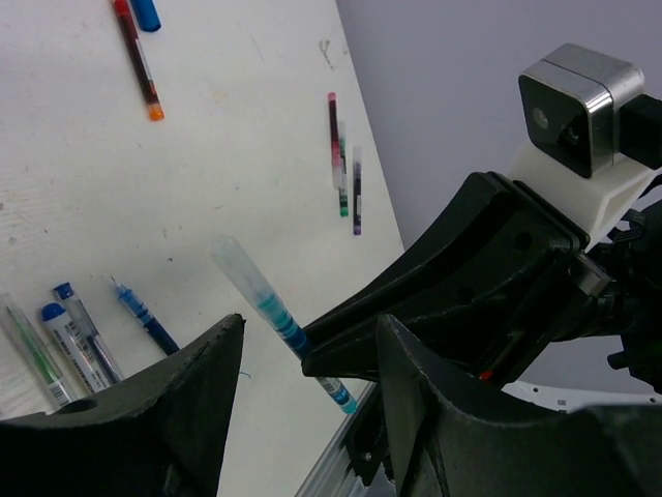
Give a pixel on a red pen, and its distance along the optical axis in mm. x=138, y=57, 295 mm
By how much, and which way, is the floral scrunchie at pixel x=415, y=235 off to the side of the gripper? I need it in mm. I can't tell, because I don't see any floral scrunchie.
